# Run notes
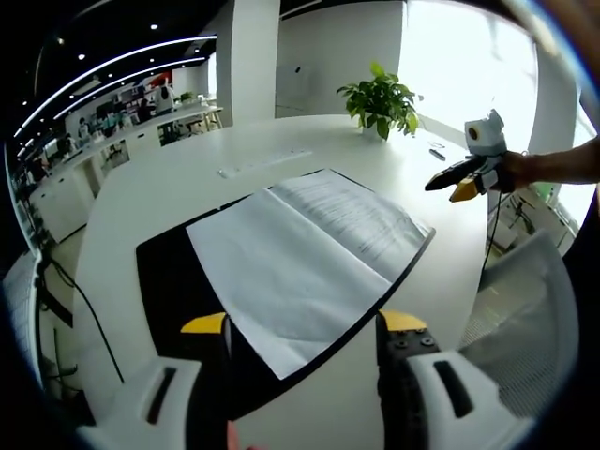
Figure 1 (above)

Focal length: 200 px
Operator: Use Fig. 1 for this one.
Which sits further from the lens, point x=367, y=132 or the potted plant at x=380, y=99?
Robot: Point x=367, y=132.
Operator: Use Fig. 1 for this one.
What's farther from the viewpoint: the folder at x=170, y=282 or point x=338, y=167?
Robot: Point x=338, y=167.
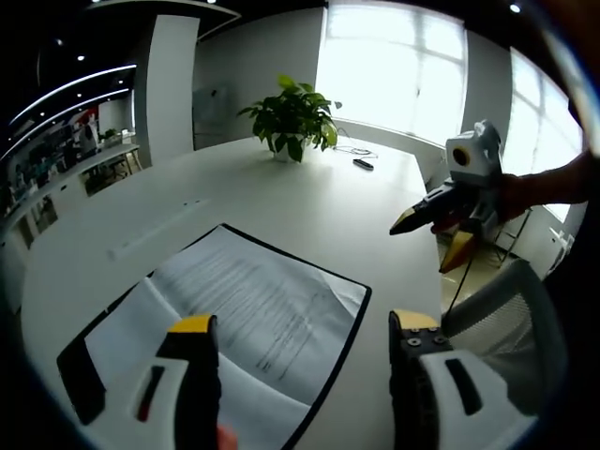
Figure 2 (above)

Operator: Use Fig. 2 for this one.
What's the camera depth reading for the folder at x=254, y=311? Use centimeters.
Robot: 23.2 cm.
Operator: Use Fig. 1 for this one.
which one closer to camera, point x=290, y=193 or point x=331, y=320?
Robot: Point x=331, y=320.
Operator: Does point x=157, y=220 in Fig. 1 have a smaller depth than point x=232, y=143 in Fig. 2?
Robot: Yes.
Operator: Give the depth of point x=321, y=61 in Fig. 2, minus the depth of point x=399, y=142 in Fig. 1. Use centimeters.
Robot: 95.3 cm.
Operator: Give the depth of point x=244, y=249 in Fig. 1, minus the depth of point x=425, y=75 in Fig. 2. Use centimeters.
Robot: -110.8 cm.
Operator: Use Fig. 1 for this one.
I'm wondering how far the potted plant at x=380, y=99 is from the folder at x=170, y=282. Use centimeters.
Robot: 93.6 cm.
